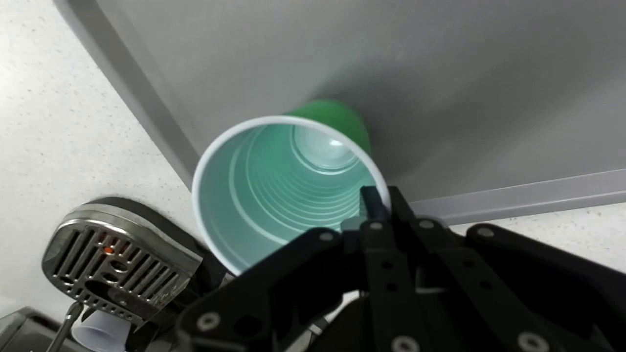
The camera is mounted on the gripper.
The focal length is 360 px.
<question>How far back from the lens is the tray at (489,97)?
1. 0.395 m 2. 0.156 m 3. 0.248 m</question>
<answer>3.</answer>
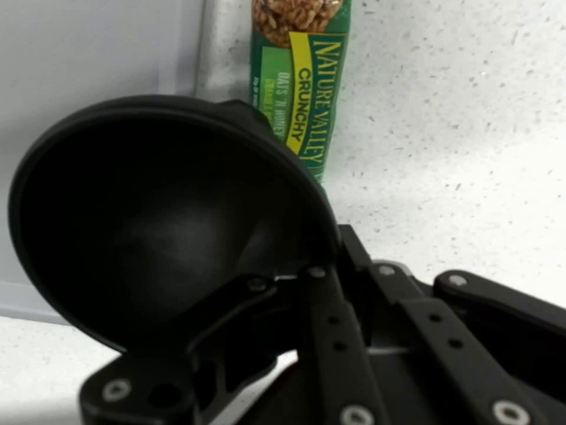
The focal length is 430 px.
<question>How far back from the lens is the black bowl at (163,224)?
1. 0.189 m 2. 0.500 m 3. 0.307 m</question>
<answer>1.</answer>
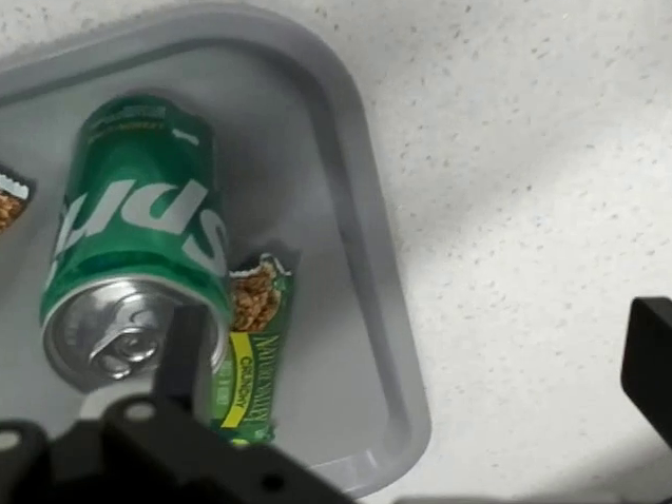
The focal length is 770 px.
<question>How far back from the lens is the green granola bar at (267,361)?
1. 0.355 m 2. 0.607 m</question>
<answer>1.</answer>
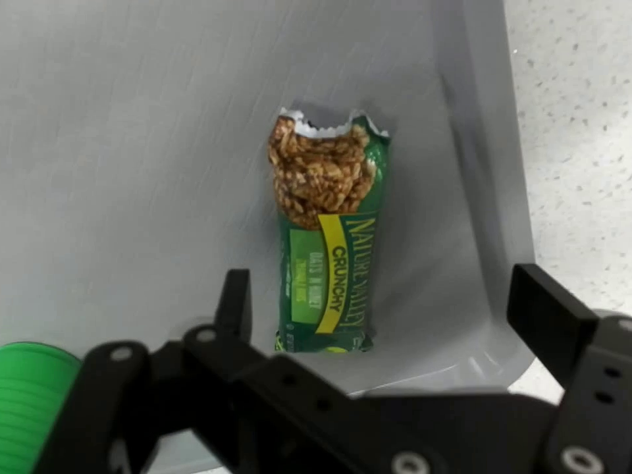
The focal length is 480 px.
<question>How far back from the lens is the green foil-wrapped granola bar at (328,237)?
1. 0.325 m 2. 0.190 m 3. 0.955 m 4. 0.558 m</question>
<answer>2.</answer>
